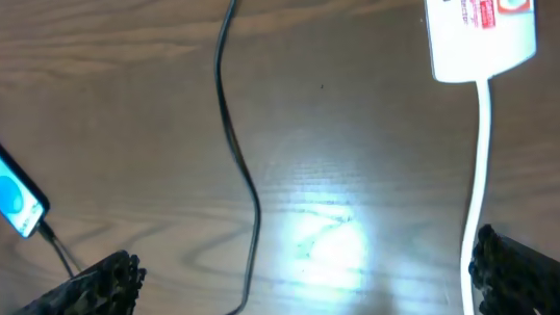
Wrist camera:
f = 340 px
The distance between the lens and the red oval emblem located at x=510, y=1 is 8.3 inches.
The z-distance from the camera to the socket located at x=482, y=15 is 8.5 inches.
Between point x=277, y=141 and point x=97, y=131, the one more in the foreground is point x=277, y=141.
From the viewpoint of this photo, point x=191, y=48 is 12.8 inches away.
From where the picture was taken, point x=150, y=239 is about 15.9 inches away.
